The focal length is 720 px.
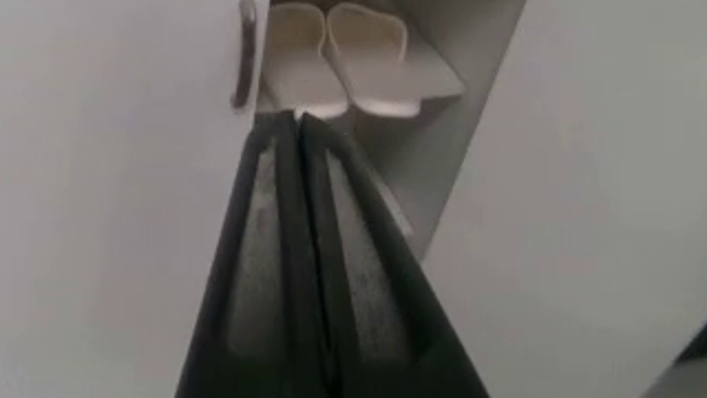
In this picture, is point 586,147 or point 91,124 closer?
point 91,124

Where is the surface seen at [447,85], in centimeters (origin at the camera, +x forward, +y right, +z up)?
(71.4, 8.7, 11.0)

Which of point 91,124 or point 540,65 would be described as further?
point 540,65

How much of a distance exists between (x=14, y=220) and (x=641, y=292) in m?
0.524

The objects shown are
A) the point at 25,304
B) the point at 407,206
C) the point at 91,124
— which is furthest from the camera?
the point at 407,206

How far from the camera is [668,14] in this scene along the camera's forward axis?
54.2 cm

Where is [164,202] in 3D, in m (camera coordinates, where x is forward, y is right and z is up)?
(0.567, -0.153, -0.003)

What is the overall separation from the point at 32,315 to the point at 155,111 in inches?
9.15

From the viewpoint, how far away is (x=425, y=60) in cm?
74.0

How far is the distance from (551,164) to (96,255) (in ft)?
1.297

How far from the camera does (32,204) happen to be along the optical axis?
0.510 m

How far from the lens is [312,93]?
63.1cm

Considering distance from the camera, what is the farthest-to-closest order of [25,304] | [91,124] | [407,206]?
1. [407,206]
2. [25,304]
3. [91,124]

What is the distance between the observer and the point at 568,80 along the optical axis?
60.8cm

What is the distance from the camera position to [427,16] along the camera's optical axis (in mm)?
767

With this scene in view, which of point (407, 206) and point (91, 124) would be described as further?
point (407, 206)

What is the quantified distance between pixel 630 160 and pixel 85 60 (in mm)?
428

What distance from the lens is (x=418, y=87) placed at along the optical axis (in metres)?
0.678

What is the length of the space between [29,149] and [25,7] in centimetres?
11.1

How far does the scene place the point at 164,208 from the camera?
571 millimetres

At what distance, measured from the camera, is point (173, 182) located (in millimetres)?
556

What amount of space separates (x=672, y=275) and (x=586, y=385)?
0.544 ft

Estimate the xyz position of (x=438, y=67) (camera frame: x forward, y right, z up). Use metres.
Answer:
(0.734, 0.081, 0.131)
